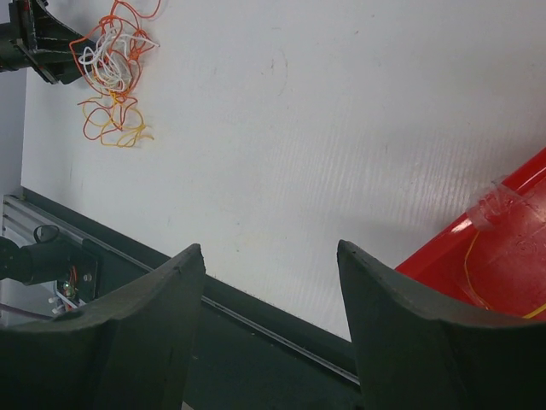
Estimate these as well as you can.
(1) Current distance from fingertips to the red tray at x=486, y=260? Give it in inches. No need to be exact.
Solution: 7 in
